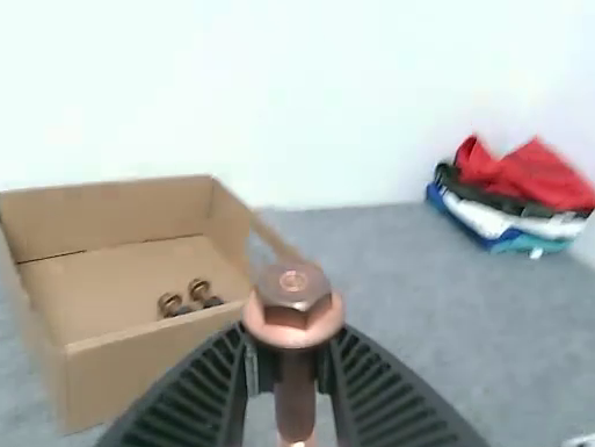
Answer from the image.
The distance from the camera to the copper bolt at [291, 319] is 11.6 cm.
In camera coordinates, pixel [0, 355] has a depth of 35.7 cm.
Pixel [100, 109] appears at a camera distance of 47.8 cm.
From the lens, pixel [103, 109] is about 48.0 cm away.
